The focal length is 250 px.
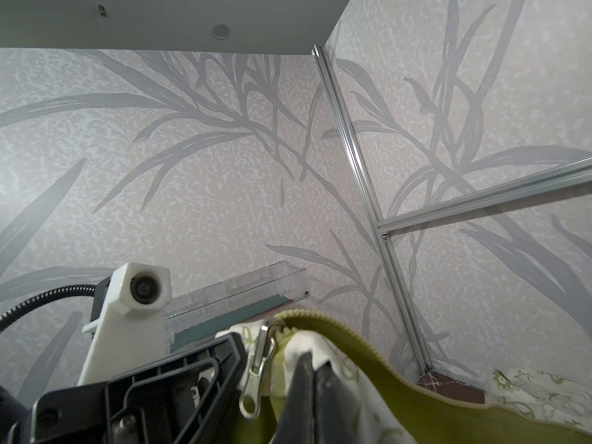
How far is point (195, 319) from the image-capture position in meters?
0.50

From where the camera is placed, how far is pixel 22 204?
0.48m

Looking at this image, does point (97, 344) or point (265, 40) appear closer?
point (97, 344)

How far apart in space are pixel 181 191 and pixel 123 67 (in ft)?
0.95

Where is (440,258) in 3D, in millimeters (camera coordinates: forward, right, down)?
(589, 353, 84)

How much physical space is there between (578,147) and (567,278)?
19.8 cm

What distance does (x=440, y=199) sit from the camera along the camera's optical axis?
1.819 feet

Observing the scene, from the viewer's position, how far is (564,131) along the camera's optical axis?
13.95 inches

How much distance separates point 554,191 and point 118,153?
31.86 inches

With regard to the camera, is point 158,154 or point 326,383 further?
point 158,154

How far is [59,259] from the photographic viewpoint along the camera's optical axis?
18.95 inches

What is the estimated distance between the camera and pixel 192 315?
501 millimetres

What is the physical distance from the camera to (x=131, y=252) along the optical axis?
52.1cm

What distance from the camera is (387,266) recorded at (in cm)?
71.9

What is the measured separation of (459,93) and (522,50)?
0.10 metres

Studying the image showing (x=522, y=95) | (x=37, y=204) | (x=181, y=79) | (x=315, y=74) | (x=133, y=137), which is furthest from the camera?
(x=315, y=74)

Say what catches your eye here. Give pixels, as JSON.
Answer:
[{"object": "olive zipper strip", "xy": [369, 346]}]

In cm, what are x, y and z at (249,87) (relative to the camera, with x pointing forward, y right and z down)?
(68.5, -12.4, -33.9)
